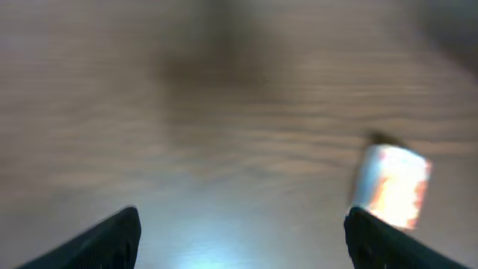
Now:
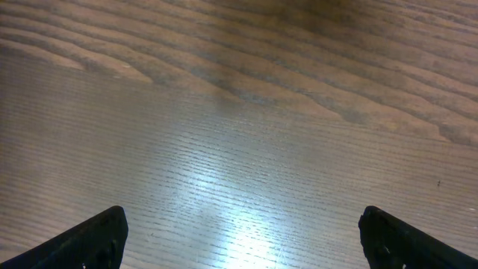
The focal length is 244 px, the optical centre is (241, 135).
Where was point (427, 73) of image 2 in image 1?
[212, 129]
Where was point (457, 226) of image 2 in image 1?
[287, 246]
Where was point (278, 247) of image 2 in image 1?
out of view
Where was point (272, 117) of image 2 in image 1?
[86, 204]
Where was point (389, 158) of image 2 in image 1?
[208, 207]
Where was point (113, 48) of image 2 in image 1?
out of view
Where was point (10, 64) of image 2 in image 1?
out of view
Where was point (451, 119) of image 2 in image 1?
[246, 160]
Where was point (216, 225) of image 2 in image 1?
out of view
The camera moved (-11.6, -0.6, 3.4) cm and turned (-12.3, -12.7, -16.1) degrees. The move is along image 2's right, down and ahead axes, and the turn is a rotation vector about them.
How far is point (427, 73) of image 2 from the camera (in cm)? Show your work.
In image 1: (212, 129)
Lens distortion: small
Without the rotation = (212, 129) rotated by (12.3, 12.7, 16.1) degrees = (276, 76)
Parallax in x = 276 - 427 = -151 px
Pixels from centre = 276 - 241 = 35 px
Depth = (focal length * move right - pixels from centre * move ahead) / parallax = (244 * (-11.6) - 35 * 3.4) / (-151) = (-2830.4 - 119) / (-151) = -2949.4 / (-151) = 19.5 cm
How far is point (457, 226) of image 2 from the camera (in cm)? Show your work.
In image 1: (287, 246)
Lens distortion: small
Without the rotation = (287, 246) rotated by (12.3, 12.7, 16.1) degrees = (314, 207)
Parallax in x = 314 - 457 = -143 px
Pixels from centre = 314 - 241 = 73 px
Depth = (focal length * move right - pixels from centre * move ahead) / parallax = (244 * (-11.6) - 73 * 3.4) / (-143) = (-2830.4 - 248.2) / (-143) = -3078.6 / (-143) = 21.5 cm
